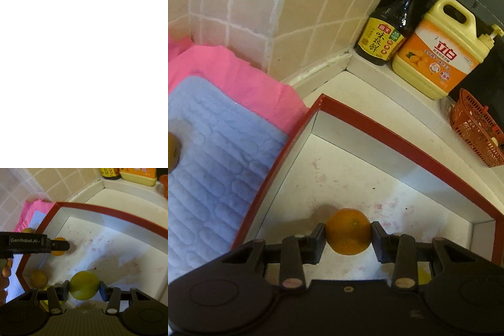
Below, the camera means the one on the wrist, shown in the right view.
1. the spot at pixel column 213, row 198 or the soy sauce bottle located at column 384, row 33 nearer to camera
spot at pixel column 213, row 198
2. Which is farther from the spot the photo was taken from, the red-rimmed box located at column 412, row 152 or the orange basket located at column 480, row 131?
orange basket
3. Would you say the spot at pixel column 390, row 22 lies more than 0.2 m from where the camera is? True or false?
true
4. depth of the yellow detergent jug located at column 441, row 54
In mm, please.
289
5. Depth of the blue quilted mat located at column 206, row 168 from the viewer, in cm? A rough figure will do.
18
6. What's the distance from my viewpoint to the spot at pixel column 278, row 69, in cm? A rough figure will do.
21
